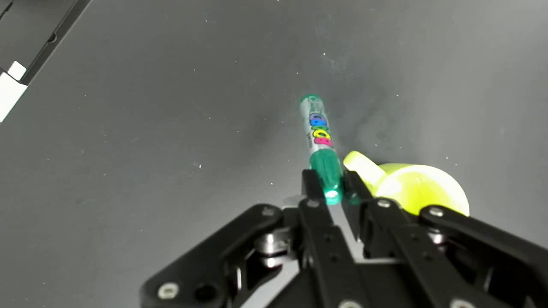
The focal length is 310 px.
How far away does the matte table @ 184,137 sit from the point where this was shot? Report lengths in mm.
approx. 410 mm

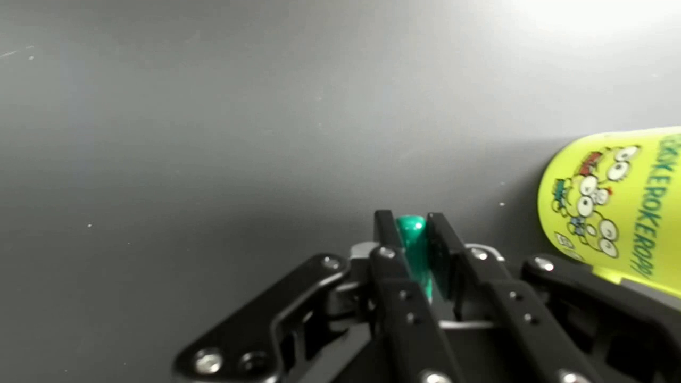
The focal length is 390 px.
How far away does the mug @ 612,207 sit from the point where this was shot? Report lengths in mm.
approx. 192 mm

